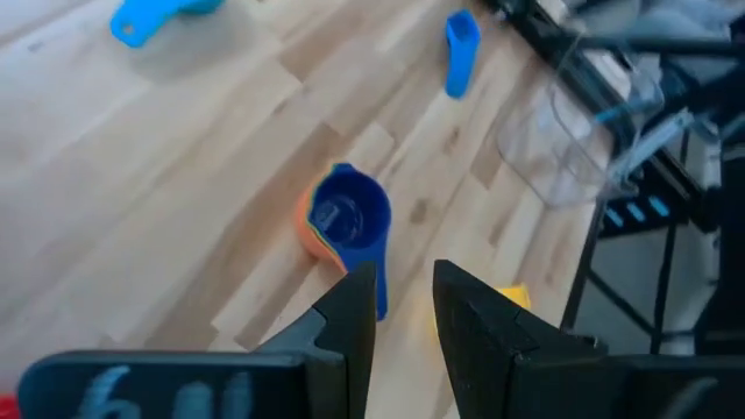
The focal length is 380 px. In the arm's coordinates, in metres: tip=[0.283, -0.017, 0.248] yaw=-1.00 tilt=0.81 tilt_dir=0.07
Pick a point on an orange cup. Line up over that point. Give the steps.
Orange cup: at (309, 231)
Going straight down, the gripper lands at: (254, 323)
Gap right in the picture ≈ 0.031 m
Gap up in the picture ≈ 0.076 m
Picture right, in the arm's axes = (cos(yaw), sin(yaw)) = (cos(-1.00), sin(-1.00)) = (0.540, -0.841)
Picture up, in the arm's axes = (-sin(yaw), cos(yaw)) = (0.841, 0.540)
Move = gap right × picture right + gap up × picture up = 0.031 × (0.540, -0.841) + 0.076 × (0.841, 0.540) = (0.081, 0.015) m
New position = tip + move = (0.283, -0.017) + (0.081, 0.015) = (0.364, -0.002) m
Distance to move = √(0.081² + 0.015²) = 0.082 m
Lined up to begin with (within 0.02 m)? 0.082 ≥ 0.02, so no
